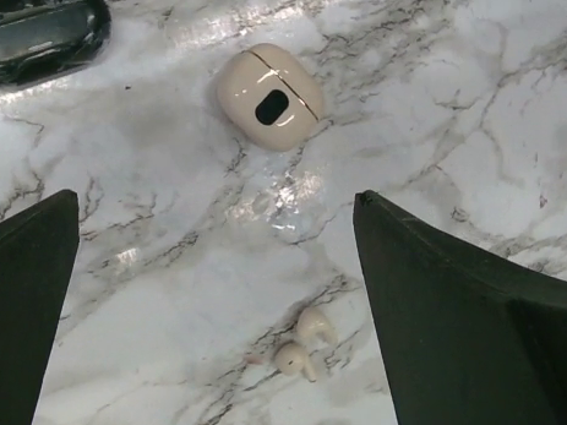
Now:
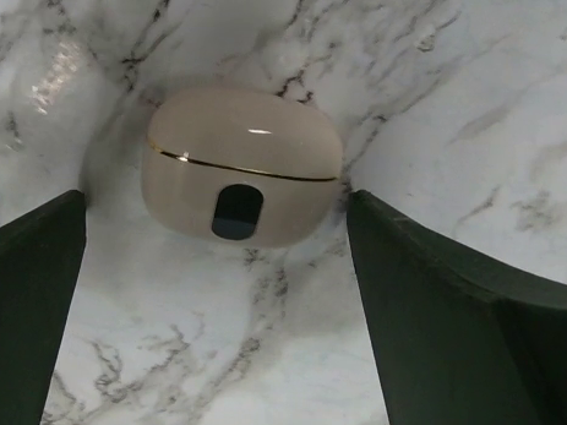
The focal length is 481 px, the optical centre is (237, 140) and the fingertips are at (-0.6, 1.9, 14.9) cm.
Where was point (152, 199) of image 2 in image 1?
[233, 80]
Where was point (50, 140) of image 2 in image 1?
[180, 32]
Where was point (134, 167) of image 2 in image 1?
[210, 74]
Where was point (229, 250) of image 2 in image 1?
[224, 154]
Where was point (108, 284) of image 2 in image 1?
[138, 140]
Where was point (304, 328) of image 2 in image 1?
[231, 243]
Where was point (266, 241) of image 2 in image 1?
[273, 137]
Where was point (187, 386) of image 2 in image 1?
[125, 255]
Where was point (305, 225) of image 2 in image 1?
[292, 138]
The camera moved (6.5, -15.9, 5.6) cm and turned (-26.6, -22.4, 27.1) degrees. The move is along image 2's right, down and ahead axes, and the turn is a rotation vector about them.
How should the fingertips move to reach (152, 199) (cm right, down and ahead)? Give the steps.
In image 1: (233, 80)
Lens distortion: small
Corrected for the turn = (233, 80) rotated by (26.6, 22.4, -27.1) degrees = (346, -229)
Disparity in y = -229 - 199 = -428 px
Pixels from centre = -229 - 140 = -369 px
Depth = (focal length · move down - pixels from centre · move ahead) / disparity = (481 · (-15.9) - (-369) · 5.6) / (-428) = (-7647.9 - (-2066.4)) / (-428) = -5581.5 / (-428) = 13.0 cm
Right of the camera = (x - centre x) · depth / focal length = (152 - 237) · 13.0 / 481 = -2.3 cm
Down from the camera = (y - centre y) · depth / focal length = (199 - 140) · 13.0 / 481 = 1.6 cm
From the fingertips = (right, down, depth) - fingertips = (-2.3, 1.6, 13.0) - (-0.6, 1.9, 14.9) = (-1.7, -0.3, -1.9) cm
Between the fingers? maybe
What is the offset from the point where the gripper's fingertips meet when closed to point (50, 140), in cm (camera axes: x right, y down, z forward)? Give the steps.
In image 1: (180, 32)
Lens distortion: small
Corrected for the turn = (180, 32) rotated by (26.6, 22.4, -27.1) degrees = (259, -246)
Disparity in y = -246 - 140 = -386 px
Pixels from centre = -246 - 140 = -386 px
Depth = (focal length · move down - pixels from centre · move ahead) / disparity = (481 · (-15.9) - (-386) · 5.6) / (-386) = (-7647.9 - (-2161.6)) / (-386) = -5486.3 / (-386) = 14.2 cm
Right of the camera = (x - centre x) · depth / focal length = (50 - 237) · 14.2 / 481 = -5.5 cm
Down from the camera = (y - centre y) · depth / focal length = (140 - 140) · 14.2 / 481 = 0.0 cm
From the fingertips = (right, down, depth) - fingertips = (-5.5, 0.0, 14.2) - (-0.6, 1.9, 14.9) = (-4.9, -1.9, -0.7) cm
Between the fingers? maybe
